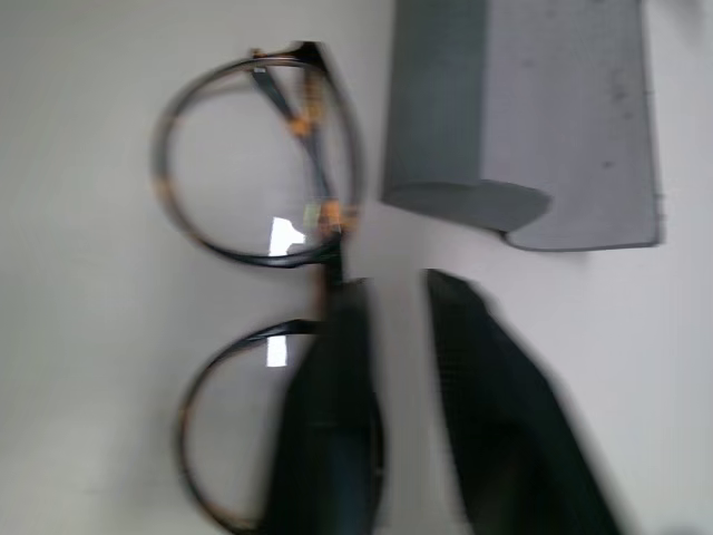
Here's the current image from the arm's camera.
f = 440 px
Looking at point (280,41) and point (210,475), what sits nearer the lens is point (210,475).
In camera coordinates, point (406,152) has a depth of 12.9 centimeters.
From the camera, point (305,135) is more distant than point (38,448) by 4.2 centimeters.
